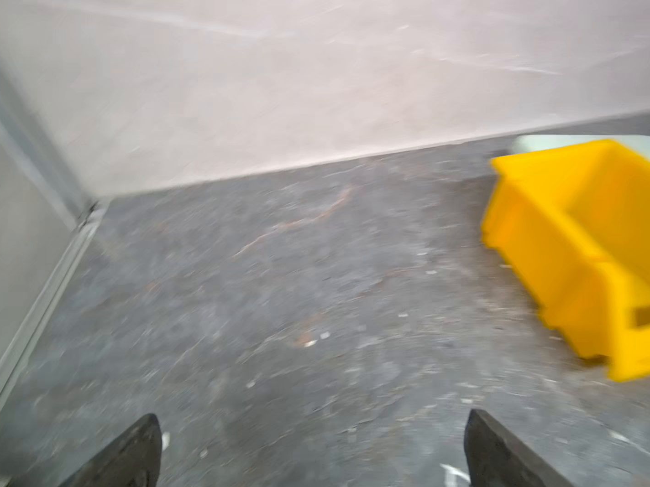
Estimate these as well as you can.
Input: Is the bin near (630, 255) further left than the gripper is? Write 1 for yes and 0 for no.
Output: 0
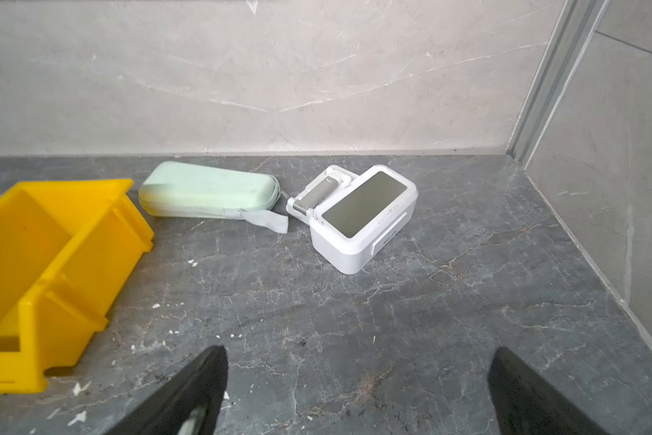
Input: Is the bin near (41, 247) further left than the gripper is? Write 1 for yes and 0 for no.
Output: 1
